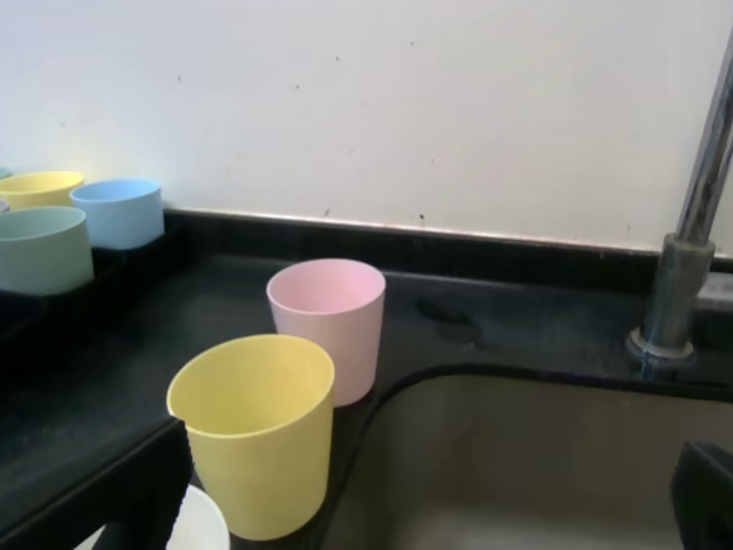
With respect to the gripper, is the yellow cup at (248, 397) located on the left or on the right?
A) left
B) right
A)
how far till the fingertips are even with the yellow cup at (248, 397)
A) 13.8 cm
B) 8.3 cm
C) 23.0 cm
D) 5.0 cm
A)
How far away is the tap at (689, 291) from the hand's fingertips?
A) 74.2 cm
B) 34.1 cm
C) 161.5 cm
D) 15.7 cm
B)
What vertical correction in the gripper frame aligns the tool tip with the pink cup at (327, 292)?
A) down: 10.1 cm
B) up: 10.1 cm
A)
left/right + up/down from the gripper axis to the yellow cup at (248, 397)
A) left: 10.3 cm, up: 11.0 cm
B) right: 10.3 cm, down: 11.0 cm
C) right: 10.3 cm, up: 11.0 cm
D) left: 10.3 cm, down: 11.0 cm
D)
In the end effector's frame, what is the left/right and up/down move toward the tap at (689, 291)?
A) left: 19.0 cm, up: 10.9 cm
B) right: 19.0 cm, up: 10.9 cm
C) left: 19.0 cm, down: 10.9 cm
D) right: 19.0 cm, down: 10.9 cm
D)
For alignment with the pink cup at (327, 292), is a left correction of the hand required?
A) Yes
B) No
A)
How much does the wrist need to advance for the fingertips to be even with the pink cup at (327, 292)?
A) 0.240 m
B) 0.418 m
A)
